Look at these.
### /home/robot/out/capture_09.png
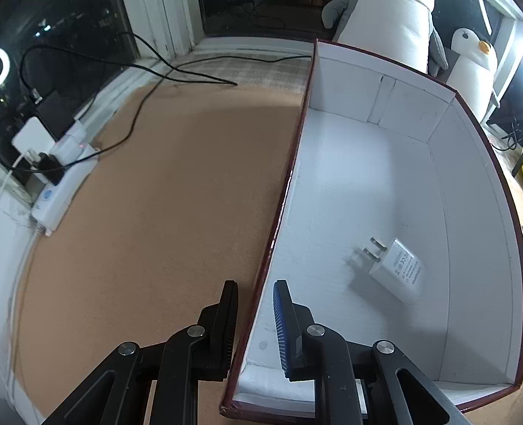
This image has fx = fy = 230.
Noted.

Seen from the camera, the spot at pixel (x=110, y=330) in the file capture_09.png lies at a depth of 150 mm.
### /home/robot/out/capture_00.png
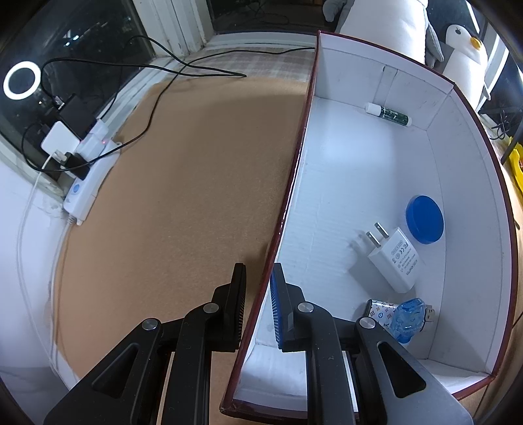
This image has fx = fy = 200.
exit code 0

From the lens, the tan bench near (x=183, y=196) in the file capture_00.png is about 201 mm away.
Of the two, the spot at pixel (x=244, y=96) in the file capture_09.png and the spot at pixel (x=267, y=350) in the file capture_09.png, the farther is the spot at pixel (x=244, y=96) in the file capture_09.png.
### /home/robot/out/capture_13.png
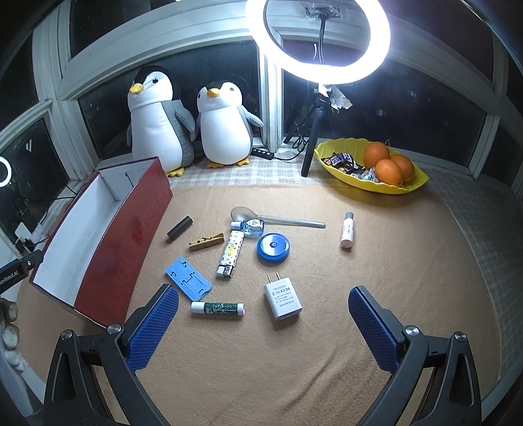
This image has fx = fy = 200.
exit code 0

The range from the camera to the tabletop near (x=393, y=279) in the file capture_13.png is 269 mm.
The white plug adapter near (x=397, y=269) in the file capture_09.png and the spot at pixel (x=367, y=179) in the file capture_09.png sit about 107 mm from each other.
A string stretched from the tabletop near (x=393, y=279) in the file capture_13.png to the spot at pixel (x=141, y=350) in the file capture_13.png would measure 334 mm.
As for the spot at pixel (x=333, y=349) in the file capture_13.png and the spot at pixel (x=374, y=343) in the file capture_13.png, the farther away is the spot at pixel (x=333, y=349) in the file capture_13.png.
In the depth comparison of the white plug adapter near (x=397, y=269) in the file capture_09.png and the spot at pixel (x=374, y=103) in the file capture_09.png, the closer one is the white plug adapter near (x=397, y=269) in the file capture_09.png.
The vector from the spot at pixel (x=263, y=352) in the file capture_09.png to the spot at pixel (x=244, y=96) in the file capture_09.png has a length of 315 mm.
